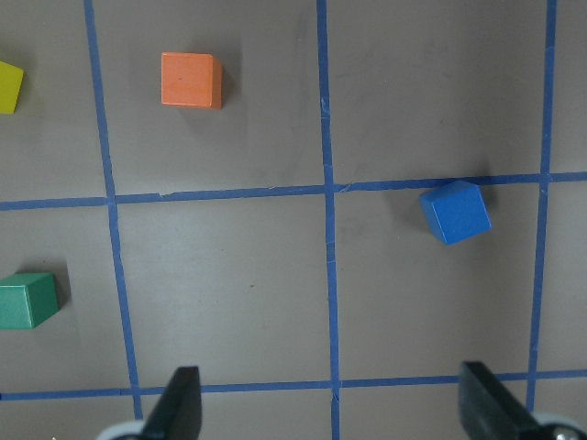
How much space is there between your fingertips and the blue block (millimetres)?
Estimated at 308 millimetres.
